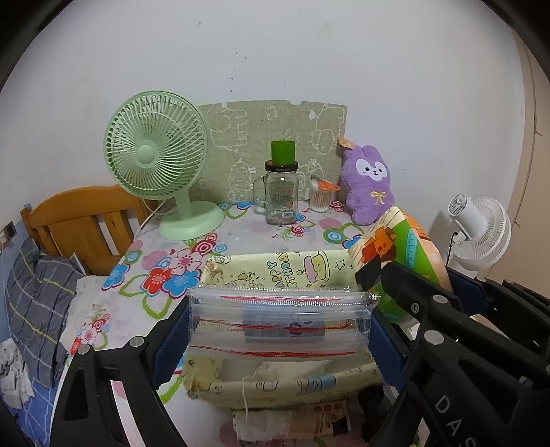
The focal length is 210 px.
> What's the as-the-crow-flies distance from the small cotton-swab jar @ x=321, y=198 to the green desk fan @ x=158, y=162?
38.4 centimetres
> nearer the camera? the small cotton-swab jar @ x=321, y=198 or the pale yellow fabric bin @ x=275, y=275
the pale yellow fabric bin
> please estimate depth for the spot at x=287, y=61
38.7 centimetres
